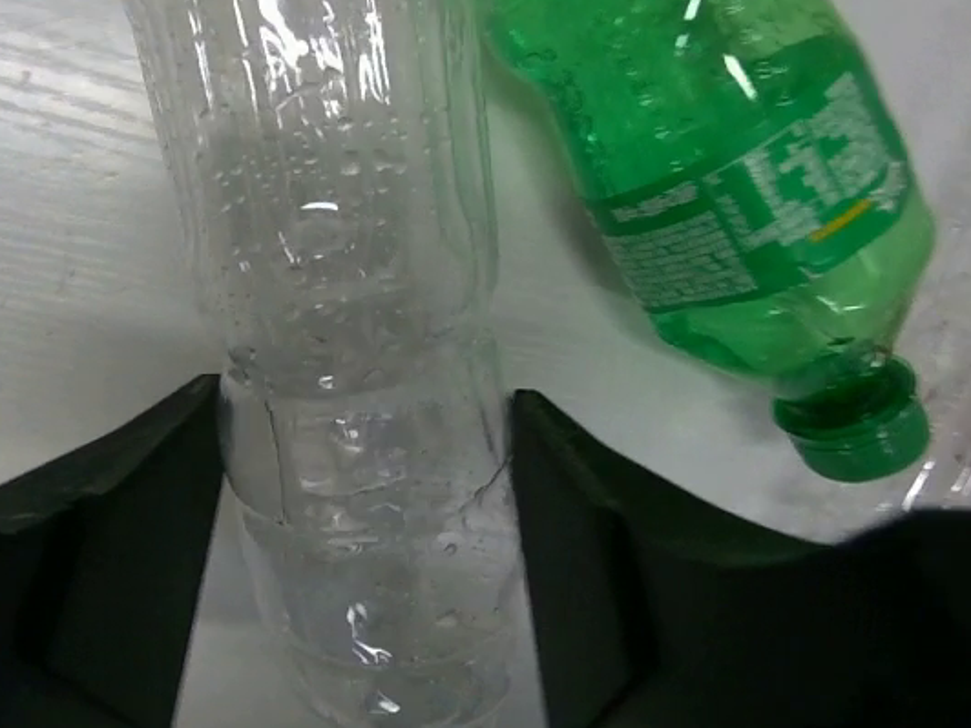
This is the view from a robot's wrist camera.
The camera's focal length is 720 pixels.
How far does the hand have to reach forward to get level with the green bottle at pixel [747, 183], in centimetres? Looks like 2.0cm.
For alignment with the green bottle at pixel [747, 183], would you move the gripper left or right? right
